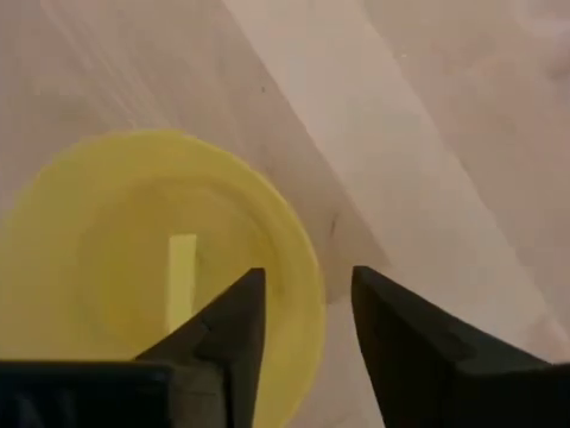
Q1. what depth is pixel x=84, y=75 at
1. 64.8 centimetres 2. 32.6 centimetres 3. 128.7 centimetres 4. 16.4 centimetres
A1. 4

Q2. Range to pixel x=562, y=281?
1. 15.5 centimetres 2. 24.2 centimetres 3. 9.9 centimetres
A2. 1

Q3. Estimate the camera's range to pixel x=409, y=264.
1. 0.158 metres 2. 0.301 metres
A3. 1

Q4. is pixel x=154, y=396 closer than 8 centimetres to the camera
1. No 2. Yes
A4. 2

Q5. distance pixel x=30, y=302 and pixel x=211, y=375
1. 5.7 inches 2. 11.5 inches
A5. 1

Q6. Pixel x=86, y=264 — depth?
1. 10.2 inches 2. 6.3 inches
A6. 2

